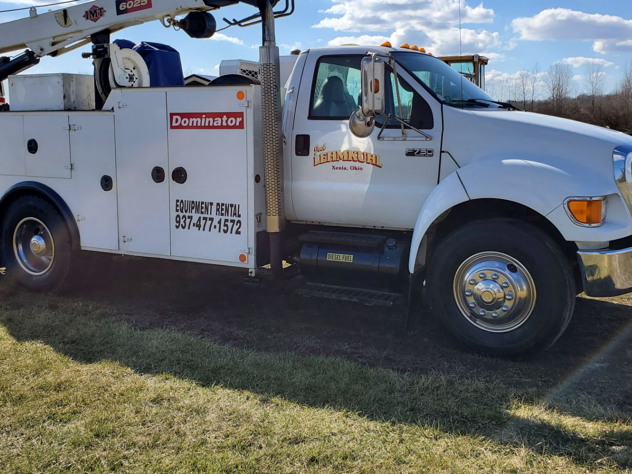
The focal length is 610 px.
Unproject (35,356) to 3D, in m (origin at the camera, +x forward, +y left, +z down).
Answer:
(4.69, 2.15, 0.91)

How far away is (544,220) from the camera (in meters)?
4.56

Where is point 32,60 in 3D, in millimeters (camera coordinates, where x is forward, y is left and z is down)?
(7129, 3375, -2099)

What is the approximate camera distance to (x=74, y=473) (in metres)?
3.15

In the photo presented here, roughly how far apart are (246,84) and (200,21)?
5.10 ft

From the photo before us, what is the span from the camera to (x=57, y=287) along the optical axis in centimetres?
635

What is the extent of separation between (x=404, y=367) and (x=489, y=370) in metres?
0.62

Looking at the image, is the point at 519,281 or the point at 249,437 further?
the point at 519,281

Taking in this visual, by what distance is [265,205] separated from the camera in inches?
214

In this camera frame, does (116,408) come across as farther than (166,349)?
No

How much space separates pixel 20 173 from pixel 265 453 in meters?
4.66

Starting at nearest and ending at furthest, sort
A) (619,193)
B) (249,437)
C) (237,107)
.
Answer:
(249,437) → (619,193) → (237,107)

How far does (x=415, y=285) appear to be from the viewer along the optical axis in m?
4.99

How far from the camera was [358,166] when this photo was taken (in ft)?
16.9

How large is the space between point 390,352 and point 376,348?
14 centimetres

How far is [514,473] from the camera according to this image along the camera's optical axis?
3126 mm

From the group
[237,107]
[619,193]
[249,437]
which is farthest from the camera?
[237,107]

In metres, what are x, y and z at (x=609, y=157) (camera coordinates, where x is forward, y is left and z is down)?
(4.37, -2.12, -0.57)

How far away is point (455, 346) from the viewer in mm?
4864

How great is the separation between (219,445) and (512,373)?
2.22 m

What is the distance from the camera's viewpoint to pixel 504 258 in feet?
14.9

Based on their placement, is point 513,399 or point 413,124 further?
point 413,124

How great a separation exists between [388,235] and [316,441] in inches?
88.0
